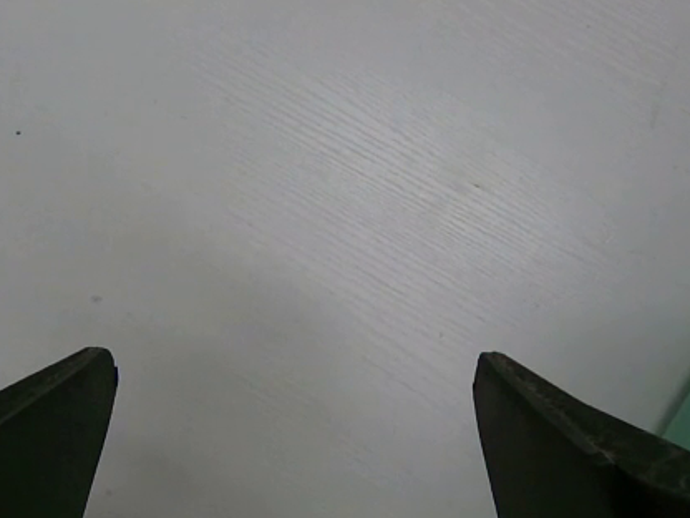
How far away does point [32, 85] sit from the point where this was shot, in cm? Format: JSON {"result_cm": 34.5}
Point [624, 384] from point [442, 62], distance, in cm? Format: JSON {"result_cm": 20.6}
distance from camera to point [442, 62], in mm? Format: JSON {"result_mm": 367}
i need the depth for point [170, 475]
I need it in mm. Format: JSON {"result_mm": 341}
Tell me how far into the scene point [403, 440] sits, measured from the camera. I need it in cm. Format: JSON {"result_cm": 35.4}
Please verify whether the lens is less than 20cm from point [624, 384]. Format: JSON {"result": false}
